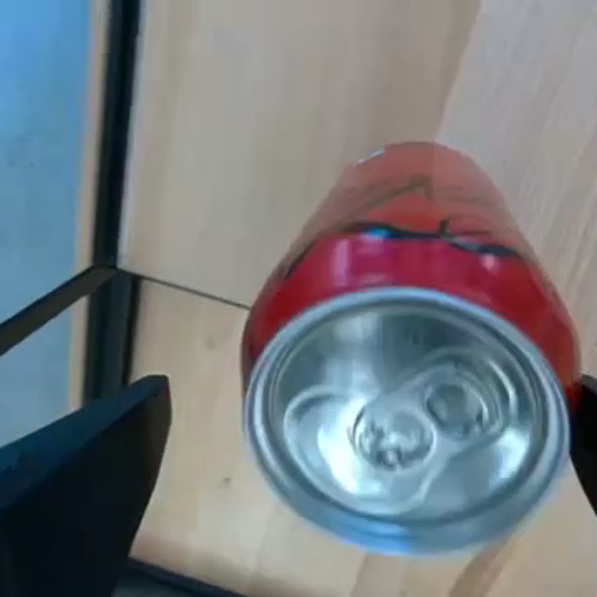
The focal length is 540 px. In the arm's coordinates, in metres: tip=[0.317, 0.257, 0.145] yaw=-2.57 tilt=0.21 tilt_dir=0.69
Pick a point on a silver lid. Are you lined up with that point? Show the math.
Silver lid: pixel (408, 420)
Where the gripper would land: (357, 397)
Error right in the picture ≈ 0.011 m
Error up in the picture ≈ 0.006 m (as if seen from straight overhead; perspective puts the point's pixel below the landing spot)
Picture right, in the arm's axes = (cos(yaw), sin(yaw)) = (cos(-2.57), sin(-2.57)) = (-0.841, -0.541)
Picture up, in the arm's axes = (-sin(yaw), cos(yaw)) = (0.541, -0.841)
Move = error right × picture right + error up × picture up = 0.011 × (-0.841, -0.541) + 0.006 × (0.541, -0.841) = (-0.006, -0.011) m
New position = tip + move = (0.317, 0.257) + (-0.006, -0.011) = (0.311, 0.246) m
Distance to move = √((-0.006)² + (-0.011)²) = 0.013 m
Lined up (within 0.02 m)? 0.013 < 0.02, so yes
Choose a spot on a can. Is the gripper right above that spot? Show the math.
Can: pixel (412, 354)
Where the gripper would land: (357, 397)
Error right in the picture ≈ 0.011 m
Error up in the picture ≈ 0.018 m
Picture right, in the arm's axes = (cos(yaw), sin(yaw)) = (cos(-2.57), sin(-2.57)) = (-0.841, -0.541)
Picture up, in the arm's axes = (-sin(yaw), cos(yaw)) = (0.541, -0.841)
Move = error right × picture right + error up × picture up = 0.011 × (-0.841, -0.541) + 0.018 × (0.541, -0.841) = (0.000, -0.021) m
New position = tip + move = (0.317, 0.257) + (0.000, -0.021) = (0.317, 0.236) m
Distance to move = √(0.000² + (-0.021)²) = 0.021 m
Lined up (within 0.02 m)? 0.021 ≥ 0.02, so no
